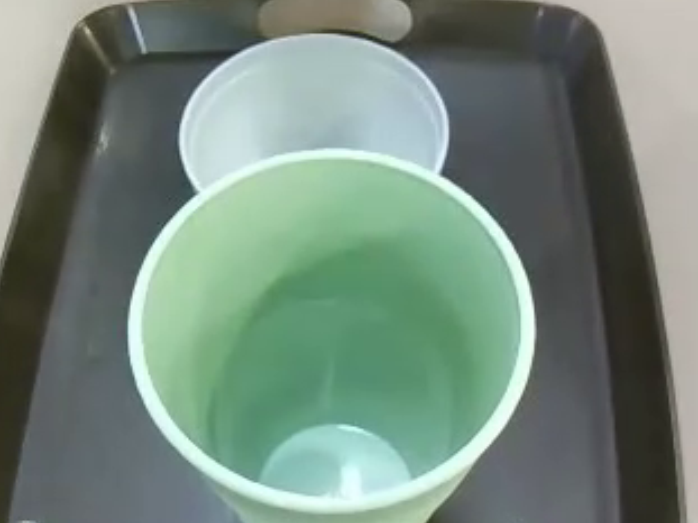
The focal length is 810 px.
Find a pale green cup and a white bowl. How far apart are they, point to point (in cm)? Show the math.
Pale green cup: at (333, 326), depth ≈ 25.4 cm
White bowl: at (308, 90), depth ≈ 37.2 cm
Gap in the image plane ≈ 11.0 cm
Depth gap = 37.2 − 25.4 = 11.8 cm
Distance = √(gap in the image plane² + depth gap²) = √(11.0² + 11.8²) = 16.1 cm
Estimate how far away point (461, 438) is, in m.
0.21
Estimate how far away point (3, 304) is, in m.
0.35
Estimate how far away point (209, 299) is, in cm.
21.3
